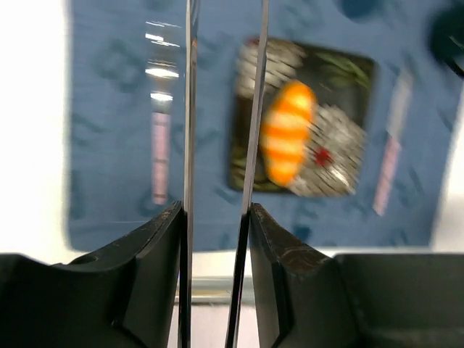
What forward distance along the tool axis separates the fingertips from the plate near (x=341, y=72) (inches)? Just the number.

10.4

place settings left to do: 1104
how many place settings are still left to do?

there are 1104 place settings left to do.

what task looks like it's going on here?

it looks like a gripper is setting or clearing a place setting.

My fingers vs the plate near (x=341, y=72): how far apart, left to right (inches)? Just the number. Count right as positive.

6.1

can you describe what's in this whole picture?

a black two-fingered gripper is pointing at a blue mat on a pale surface. on the mat there's a dark square tray or plate with an orange, croissant-like item on it, and a utensil with a pinkish handle lies on each side. part of a dark round object shows in the top right corner.

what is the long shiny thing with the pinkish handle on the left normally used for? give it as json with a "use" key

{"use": "eating or cutting food"}

